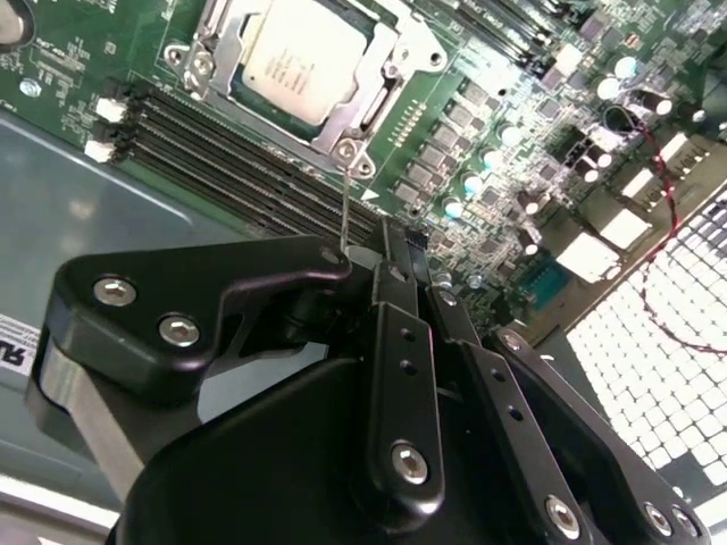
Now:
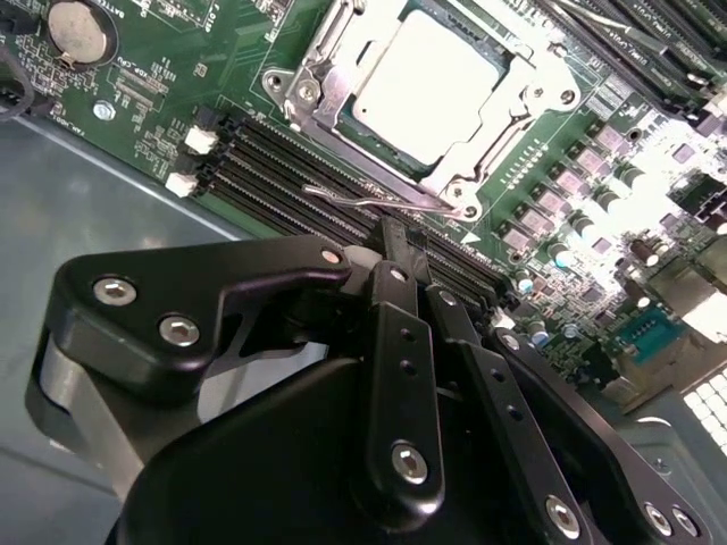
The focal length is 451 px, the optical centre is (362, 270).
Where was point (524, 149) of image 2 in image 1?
[404, 109]
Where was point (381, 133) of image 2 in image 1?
[271, 99]
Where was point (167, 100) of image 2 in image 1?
[85, 76]
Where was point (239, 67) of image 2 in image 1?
[143, 44]
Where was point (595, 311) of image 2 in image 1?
[496, 262]
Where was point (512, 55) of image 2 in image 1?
[376, 21]
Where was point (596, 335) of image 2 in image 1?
[501, 285]
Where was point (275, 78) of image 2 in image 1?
[176, 53]
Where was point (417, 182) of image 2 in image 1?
[310, 142]
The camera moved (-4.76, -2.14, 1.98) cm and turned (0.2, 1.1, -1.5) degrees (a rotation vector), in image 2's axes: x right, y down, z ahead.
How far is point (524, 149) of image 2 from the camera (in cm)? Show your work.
Match in image 1: (404, 109)
Lens distortion: small
Without the rotation = (404, 109) rotated by (-0.2, -1.1, 1.5) degrees = (399, 112)
Parallax in x = 399 - 524 = -125 px
Pixels from centre = 399 - 362 = 37 px
Depth = (focal length * move right - pixels from centre * move ahead) / parallax = (451 * (-4.76) - 37 * 1.98) / (-125) = (-2146.76 - 73.26) / (-125) = -2220.02 / (-125) = 17.8 cm
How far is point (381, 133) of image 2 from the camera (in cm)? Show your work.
Match in image 1: (271, 99)
Lens distortion: small
Without the rotation = (271, 99) rotated by (-0.2, -1.1, 1.5) degrees = (267, 98)
Parallax in x = 267 - 381 = -114 px
Pixels from centre = 267 - 362 = -95 px
Depth = (focal length * move right - pixels from centre * move ahead) / parallax = (451 * (-4.76) - (-95) * 1.98) / (-114) = (-2146.76 - (-188.1)) / (-114) = -1958.66 / (-114) = 17.2 cm
